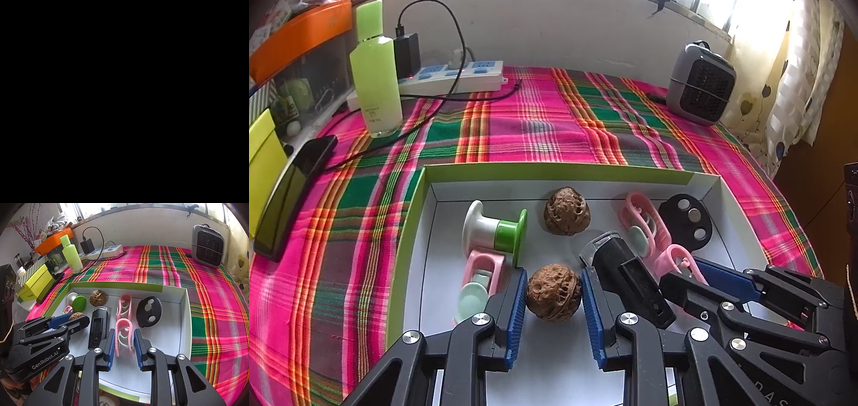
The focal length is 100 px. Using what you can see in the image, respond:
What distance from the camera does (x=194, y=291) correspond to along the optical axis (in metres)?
0.154

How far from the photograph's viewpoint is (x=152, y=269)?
0.222 meters

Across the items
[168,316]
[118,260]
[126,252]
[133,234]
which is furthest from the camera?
[133,234]

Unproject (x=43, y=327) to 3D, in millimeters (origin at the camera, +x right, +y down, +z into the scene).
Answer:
(-130, 32, 112)

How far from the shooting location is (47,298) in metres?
0.256

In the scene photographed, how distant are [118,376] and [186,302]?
0.435ft

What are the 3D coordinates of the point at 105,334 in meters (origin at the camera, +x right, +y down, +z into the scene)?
(-0.025, 0.036, 0.123)

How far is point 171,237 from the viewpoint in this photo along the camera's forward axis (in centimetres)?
34.0

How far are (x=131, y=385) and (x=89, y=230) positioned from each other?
2.211 ft

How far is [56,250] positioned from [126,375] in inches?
24.22

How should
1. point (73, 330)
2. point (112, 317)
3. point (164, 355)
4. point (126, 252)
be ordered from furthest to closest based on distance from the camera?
point (126, 252)
point (112, 317)
point (73, 330)
point (164, 355)

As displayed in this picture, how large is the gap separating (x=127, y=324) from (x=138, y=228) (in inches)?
19.13

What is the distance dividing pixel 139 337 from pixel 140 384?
62 mm

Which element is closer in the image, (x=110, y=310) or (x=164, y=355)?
(x=164, y=355)

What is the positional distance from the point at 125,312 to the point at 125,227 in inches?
18.90

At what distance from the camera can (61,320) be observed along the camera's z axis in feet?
0.444

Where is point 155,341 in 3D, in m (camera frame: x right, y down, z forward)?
(0.043, 0.045, 0.119)

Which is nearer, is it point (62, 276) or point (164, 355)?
point (164, 355)

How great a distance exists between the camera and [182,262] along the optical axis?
0.228 m

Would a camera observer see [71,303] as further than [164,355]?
Yes

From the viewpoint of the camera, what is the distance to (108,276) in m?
0.236

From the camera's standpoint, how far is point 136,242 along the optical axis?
0.425 meters

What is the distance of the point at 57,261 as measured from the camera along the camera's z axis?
16.32 inches
